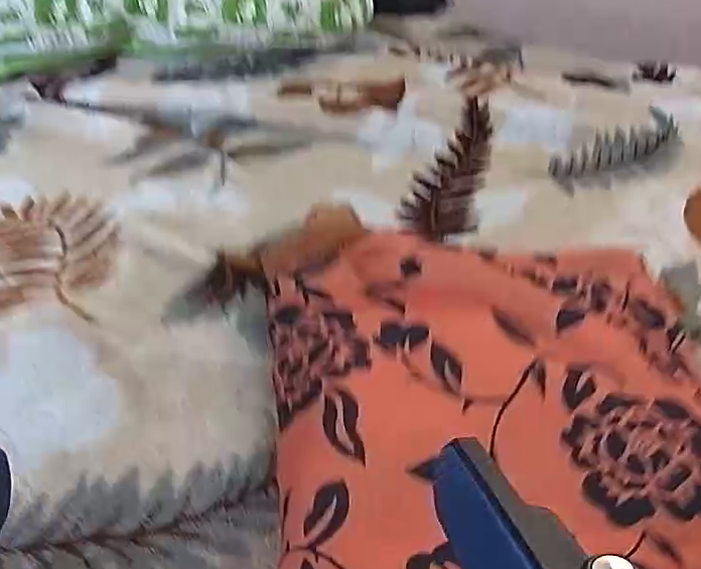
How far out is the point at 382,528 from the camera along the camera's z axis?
0.23 meters

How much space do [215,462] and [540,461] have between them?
0.16 metres

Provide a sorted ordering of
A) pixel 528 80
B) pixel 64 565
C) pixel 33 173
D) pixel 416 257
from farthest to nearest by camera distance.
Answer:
pixel 528 80, pixel 33 173, pixel 416 257, pixel 64 565

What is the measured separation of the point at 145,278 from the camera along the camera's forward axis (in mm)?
380

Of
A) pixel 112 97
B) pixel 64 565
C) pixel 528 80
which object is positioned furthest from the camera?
pixel 528 80

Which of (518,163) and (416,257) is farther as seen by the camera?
(518,163)

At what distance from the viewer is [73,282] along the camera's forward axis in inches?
14.56

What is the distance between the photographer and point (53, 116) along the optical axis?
1.754 feet

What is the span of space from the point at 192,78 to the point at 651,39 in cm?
59.4

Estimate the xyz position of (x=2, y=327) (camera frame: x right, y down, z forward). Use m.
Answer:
(-0.208, 0.027, 0.331)

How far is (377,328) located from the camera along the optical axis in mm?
318

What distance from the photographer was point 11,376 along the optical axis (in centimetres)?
30.3

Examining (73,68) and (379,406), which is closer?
(379,406)

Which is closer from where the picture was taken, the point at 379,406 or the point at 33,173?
the point at 379,406

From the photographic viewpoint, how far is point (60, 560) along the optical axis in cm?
24.5

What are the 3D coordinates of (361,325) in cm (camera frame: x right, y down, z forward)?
(0.6, 2.1, 32.1)

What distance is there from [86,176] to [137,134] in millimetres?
67

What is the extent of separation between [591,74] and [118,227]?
60.8cm

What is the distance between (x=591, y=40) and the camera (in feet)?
2.37

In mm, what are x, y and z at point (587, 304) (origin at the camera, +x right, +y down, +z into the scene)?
(143, 12, 353)

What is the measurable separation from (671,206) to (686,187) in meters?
0.05

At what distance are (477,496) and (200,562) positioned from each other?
20.4cm

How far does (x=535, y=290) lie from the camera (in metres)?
0.36
